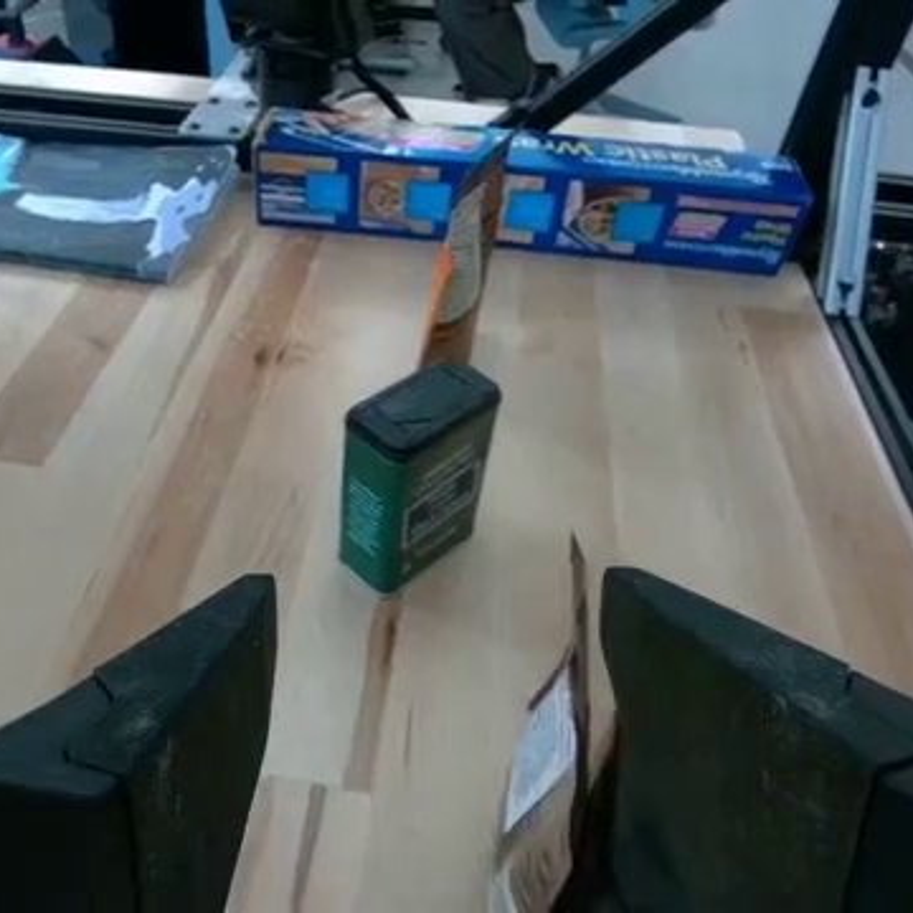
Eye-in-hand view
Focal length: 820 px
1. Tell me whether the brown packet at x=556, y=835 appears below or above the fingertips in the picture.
below
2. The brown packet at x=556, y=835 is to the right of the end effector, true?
yes
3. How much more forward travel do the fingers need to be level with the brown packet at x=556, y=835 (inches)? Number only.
1.7
